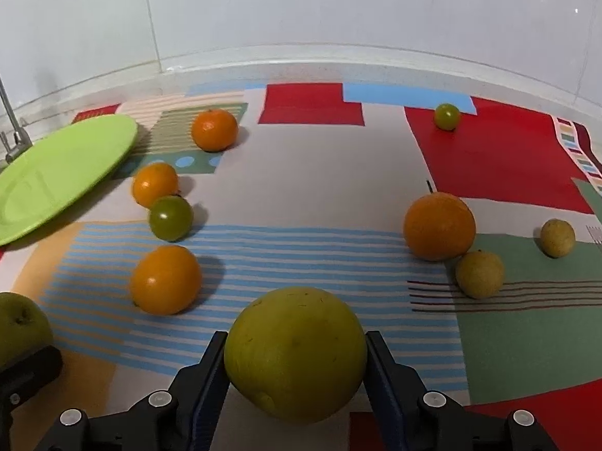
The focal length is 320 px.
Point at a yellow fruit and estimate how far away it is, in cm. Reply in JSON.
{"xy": [296, 348], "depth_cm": 8.7}
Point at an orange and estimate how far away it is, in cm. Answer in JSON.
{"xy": [439, 225], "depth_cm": 14.7}
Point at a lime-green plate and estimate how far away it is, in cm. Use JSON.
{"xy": [55, 171], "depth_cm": 26.2}
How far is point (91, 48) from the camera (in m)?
0.304
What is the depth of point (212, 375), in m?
0.088
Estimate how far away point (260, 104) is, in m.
0.314
